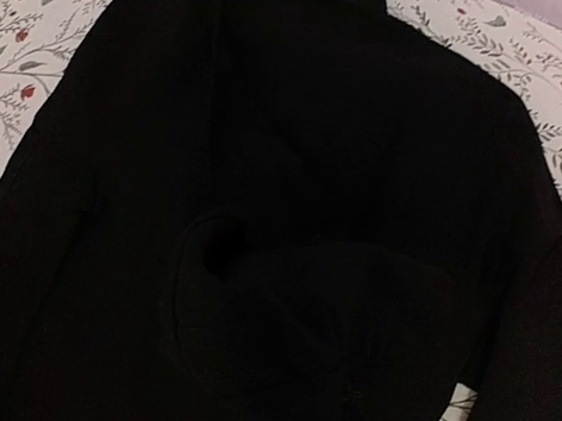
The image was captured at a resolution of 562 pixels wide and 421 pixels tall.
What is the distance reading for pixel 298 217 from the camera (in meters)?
0.26

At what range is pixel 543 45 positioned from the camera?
1.022 ft

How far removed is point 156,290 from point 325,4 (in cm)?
25.3

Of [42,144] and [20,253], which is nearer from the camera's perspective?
[20,253]

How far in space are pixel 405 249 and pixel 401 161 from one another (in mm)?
61

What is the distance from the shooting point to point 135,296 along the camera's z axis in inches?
9.30

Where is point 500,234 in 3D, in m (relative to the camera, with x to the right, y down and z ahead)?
(0.147, 0.018, 0.245)

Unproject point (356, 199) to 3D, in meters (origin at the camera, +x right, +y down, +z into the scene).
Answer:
(0.049, -0.007, 0.259)

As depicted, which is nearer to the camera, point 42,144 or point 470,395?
point 470,395

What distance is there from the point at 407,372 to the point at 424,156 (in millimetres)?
145

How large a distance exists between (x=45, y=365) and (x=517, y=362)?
0.31 m

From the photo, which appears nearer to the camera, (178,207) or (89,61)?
(178,207)

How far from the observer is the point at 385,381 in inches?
8.03

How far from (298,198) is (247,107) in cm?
7.5

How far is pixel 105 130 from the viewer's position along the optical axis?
27.1cm

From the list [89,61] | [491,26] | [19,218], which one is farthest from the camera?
[491,26]

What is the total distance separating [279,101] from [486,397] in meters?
0.24

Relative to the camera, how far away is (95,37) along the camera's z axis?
0.29 m

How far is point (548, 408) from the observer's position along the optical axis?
0.21m

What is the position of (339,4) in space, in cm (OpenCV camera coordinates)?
(4.6, -17.0, 30.2)

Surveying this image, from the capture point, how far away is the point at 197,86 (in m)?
0.28

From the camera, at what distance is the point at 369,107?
27.6 centimetres

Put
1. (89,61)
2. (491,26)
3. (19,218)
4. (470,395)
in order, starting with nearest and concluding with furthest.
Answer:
(470,395)
(19,218)
(89,61)
(491,26)
